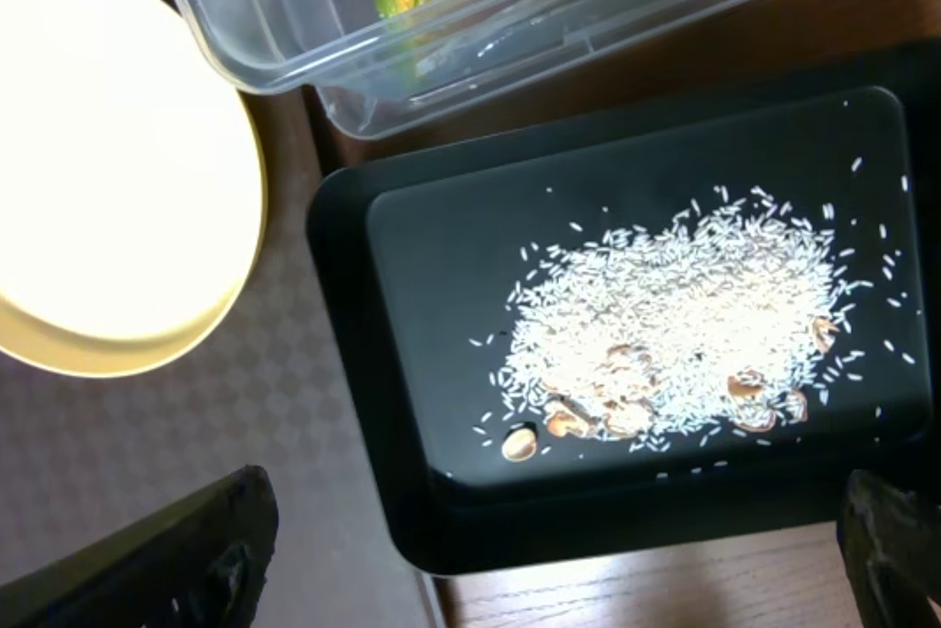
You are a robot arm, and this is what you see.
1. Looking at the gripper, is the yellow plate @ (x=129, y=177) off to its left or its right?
left
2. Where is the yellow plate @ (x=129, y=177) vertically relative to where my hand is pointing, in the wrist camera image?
16 mm up
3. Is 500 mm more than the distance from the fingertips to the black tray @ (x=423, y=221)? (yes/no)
yes
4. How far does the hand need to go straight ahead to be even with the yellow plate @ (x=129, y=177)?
about 202 mm
